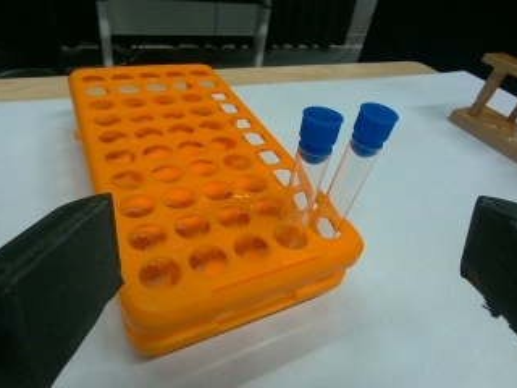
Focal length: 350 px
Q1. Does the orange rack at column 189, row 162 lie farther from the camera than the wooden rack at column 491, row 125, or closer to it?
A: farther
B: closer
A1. B

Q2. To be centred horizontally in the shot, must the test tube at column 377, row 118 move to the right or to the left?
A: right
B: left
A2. B

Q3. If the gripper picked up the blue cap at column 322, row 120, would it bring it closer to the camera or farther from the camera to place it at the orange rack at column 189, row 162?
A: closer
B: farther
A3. B

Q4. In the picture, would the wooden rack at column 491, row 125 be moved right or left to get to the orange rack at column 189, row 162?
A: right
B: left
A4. B

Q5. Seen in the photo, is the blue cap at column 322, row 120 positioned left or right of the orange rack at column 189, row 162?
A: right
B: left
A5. A

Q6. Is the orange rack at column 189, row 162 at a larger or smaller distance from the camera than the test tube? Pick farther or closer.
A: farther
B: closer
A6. A

